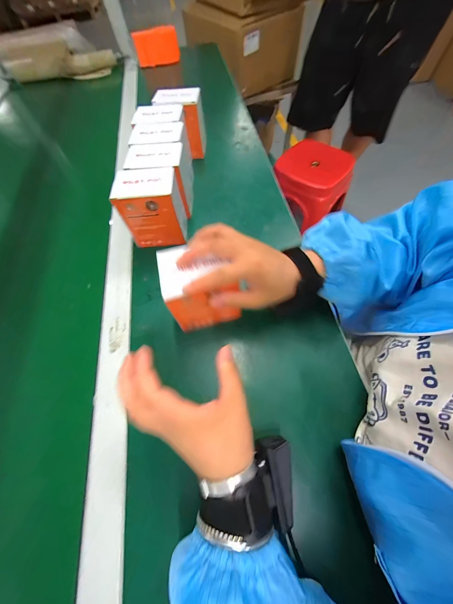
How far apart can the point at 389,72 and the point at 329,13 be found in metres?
0.414

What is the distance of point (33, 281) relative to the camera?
575 millimetres

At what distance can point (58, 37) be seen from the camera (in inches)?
53.59

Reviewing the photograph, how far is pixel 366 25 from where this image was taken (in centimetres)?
66.6

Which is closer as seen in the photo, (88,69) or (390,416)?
(390,416)

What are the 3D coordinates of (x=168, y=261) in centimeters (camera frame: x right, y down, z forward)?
(-6.7, -4.6, 25.3)

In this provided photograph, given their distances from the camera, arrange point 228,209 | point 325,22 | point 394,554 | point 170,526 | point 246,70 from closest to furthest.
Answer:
point 394,554 → point 170,526 → point 228,209 → point 325,22 → point 246,70

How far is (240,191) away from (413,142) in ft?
5.196

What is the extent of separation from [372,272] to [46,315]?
2.359 ft

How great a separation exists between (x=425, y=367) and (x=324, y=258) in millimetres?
144

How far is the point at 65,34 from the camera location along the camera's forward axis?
1357mm

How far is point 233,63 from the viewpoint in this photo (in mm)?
1046

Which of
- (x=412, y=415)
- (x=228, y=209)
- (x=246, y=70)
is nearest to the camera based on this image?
(x=412, y=415)

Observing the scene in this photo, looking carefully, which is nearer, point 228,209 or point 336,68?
point 228,209

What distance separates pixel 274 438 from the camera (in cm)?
23.0

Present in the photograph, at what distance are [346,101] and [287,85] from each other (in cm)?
29.8

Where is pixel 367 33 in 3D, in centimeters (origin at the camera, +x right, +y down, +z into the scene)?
(44.4, -84.4, 69.8)

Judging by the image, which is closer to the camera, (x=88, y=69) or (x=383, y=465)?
(x=383, y=465)

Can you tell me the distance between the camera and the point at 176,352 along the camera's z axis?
0.290 meters

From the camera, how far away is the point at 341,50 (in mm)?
758

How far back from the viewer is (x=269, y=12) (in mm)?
853

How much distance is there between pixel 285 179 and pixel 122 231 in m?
0.741

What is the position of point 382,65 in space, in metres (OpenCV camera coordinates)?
(0.594, -0.902, 0.844)
